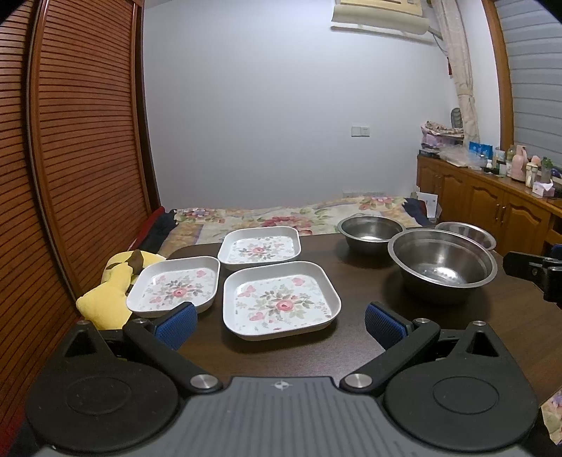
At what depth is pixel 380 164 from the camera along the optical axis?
2.12 metres

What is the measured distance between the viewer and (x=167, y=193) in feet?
7.09

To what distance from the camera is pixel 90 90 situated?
2.148 feet

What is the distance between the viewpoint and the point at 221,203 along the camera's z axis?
2225 mm

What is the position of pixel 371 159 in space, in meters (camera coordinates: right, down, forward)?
(0.745, -0.747, 2.100)

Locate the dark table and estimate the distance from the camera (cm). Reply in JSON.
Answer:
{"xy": [369, 281], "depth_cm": 37.6}

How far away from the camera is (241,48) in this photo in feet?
5.46

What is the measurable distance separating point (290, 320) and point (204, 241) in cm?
91.6

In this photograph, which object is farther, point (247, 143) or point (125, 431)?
point (247, 143)

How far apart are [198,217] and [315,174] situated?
1.15m

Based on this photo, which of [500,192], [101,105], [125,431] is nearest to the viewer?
[125,431]

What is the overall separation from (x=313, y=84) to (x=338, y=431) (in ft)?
7.35

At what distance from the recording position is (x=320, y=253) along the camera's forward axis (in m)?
0.47

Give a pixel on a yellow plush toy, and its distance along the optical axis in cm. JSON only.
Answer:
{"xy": [109, 292], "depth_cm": 47.0}

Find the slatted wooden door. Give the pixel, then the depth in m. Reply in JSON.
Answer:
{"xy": [77, 158], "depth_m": 0.664}

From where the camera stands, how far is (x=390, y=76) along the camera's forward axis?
177.3 cm

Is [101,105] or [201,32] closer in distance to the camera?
[101,105]

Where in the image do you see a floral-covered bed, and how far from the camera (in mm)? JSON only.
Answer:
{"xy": [281, 214], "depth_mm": 1442}

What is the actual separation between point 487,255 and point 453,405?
1.177ft

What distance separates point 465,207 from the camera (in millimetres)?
1480

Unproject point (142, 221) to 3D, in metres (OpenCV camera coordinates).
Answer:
(-0.705, -0.122, 1.165)

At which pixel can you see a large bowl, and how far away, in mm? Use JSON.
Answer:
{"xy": [443, 269], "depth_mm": 369}
